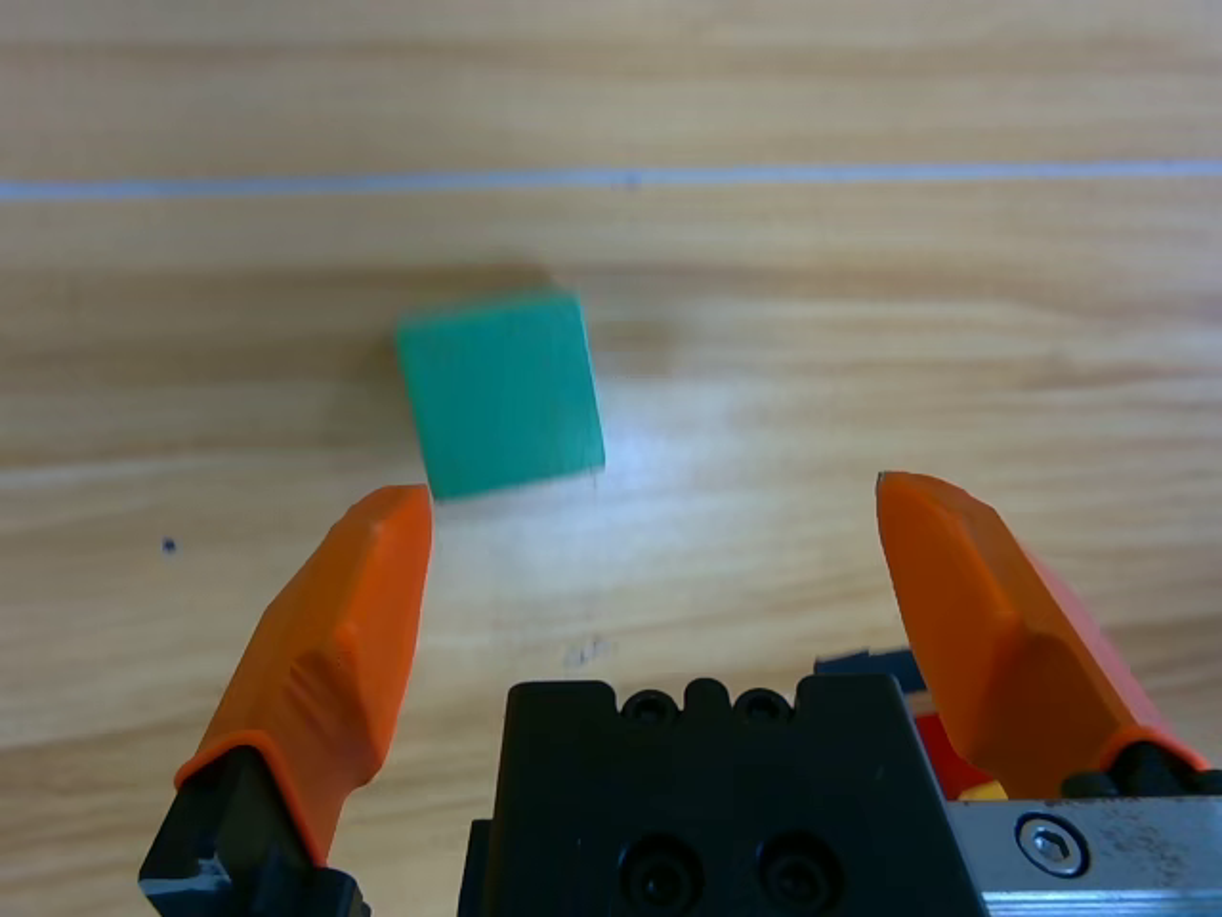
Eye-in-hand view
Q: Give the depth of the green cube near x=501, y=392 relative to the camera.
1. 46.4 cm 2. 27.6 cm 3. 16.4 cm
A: 3.
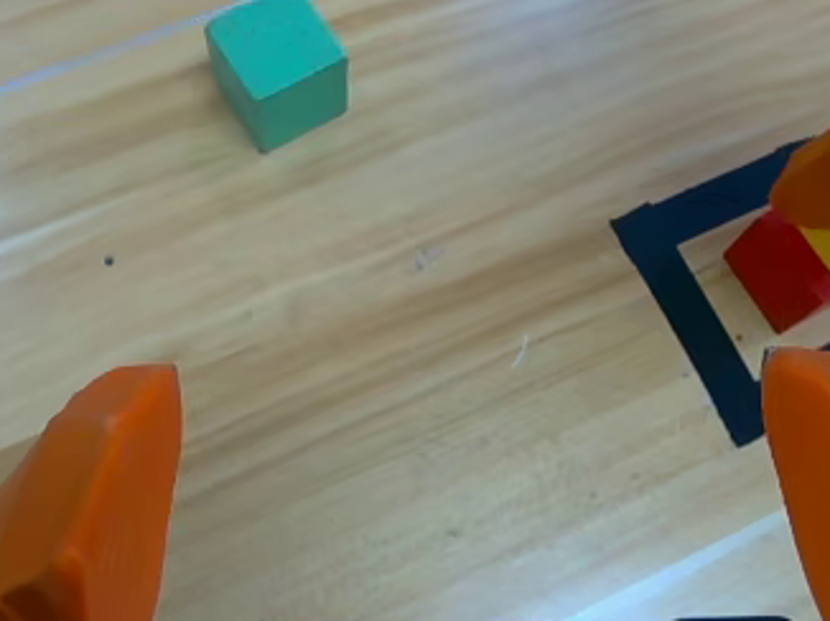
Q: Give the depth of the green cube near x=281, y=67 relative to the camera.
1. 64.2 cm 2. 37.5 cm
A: 2.
